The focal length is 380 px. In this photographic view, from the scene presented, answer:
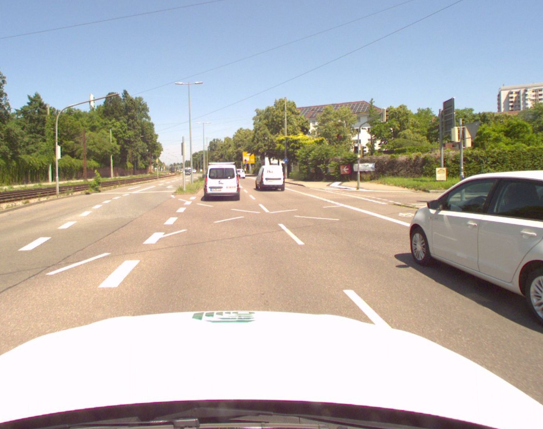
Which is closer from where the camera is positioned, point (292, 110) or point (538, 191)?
point (538, 191)

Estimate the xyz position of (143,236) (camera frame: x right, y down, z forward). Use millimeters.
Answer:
(-2950, 495, 8571)

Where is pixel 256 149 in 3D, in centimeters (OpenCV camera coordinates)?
(-358, -1303, 7714)

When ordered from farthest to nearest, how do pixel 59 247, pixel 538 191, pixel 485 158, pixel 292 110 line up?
pixel 292 110
pixel 485 158
pixel 59 247
pixel 538 191

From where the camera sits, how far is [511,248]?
446 centimetres

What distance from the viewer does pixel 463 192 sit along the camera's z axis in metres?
5.49

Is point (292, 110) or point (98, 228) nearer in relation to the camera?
point (98, 228)

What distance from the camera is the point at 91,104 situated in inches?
889

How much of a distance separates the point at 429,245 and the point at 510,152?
94.8 ft

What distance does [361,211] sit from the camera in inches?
552

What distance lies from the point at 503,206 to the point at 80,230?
911 centimetres

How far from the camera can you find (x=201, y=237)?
27.8ft

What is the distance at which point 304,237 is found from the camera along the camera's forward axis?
8.70m

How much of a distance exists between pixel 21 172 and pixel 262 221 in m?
40.5

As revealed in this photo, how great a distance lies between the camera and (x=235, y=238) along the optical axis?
847 centimetres

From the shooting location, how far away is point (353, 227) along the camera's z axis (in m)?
10.2

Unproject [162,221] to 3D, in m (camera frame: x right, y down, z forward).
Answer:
(-3.29, 0.21, 11.25)

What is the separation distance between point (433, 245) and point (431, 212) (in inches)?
18.8

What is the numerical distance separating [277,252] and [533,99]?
49.4 m

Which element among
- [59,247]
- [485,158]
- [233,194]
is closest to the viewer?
[59,247]

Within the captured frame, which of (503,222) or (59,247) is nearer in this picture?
(503,222)

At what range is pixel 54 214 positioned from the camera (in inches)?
523

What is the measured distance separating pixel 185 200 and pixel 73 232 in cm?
925
